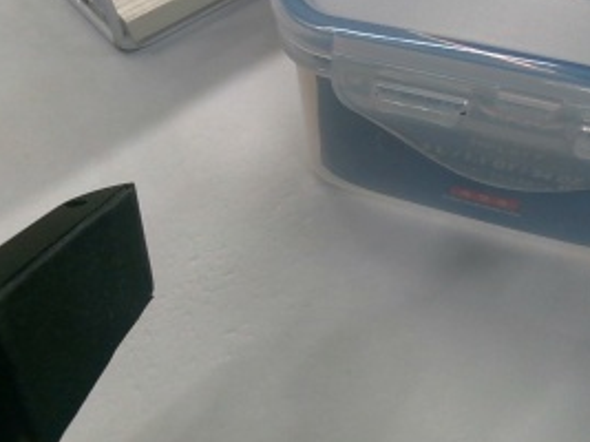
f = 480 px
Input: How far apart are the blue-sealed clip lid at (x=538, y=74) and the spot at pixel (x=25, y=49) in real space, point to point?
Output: 0.203 meters
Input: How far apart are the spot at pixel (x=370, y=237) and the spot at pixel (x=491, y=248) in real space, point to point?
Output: 0.038 meters
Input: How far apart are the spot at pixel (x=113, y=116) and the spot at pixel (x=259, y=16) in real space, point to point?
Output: 0.076 meters
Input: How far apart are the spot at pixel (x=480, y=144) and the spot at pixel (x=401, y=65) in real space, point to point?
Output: 0.030 meters
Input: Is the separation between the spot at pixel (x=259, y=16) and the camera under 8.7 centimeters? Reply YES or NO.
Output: NO
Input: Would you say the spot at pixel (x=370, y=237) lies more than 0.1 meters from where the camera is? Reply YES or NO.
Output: YES
